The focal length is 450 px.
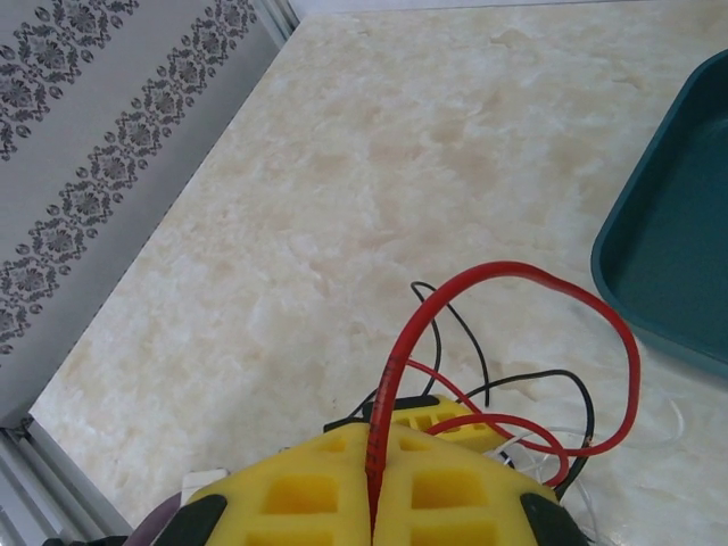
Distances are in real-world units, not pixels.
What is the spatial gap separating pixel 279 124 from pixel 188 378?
0.355 metres

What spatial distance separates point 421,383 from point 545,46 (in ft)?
1.292

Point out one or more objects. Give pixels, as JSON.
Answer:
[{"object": "red cable", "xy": [514, 270]}]

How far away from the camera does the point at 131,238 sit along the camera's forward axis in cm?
65.2

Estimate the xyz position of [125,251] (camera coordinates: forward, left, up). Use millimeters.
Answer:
(652, 350, 38)

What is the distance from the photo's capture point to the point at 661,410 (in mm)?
302

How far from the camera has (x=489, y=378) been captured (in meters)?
0.356

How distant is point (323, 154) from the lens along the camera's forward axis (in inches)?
21.78

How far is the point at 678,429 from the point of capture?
293mm

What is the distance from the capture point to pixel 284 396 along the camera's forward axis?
1.383ft

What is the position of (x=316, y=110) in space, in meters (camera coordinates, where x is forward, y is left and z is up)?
(0.598, 0.064, 0.224)

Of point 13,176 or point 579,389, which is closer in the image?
point 579,389

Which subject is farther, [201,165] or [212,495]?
[201,165]

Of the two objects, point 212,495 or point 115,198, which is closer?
point 212,495

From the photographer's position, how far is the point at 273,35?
2.448ft

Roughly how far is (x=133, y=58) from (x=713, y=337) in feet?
2.289

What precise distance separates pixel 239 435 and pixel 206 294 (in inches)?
7.03

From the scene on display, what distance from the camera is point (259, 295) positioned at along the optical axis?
0.491 meters
